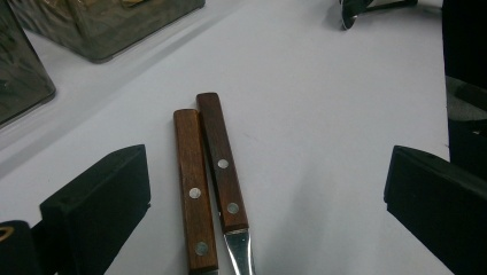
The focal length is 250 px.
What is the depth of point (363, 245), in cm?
13.0
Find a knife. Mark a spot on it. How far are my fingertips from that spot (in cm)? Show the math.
Where the fingertips would meet: pixel (266, 151), depth ≈ 11.2 cm
Knife: pixel (233, 220), depth ≈ 12.1 cm
Ahead = object depth - fingertip depth = 12.1 - 11.2 = 0.9 cm
Right of the fingertips ≈ -1.5 cm
Down from the fingertips ≈ 3.4 cm
Distance = √(ahead² + right² + down²) = √(0.9² + (-1.5)² + 3.4²) = 3.8 cm
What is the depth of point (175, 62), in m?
0.209
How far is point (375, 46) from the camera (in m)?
0.270
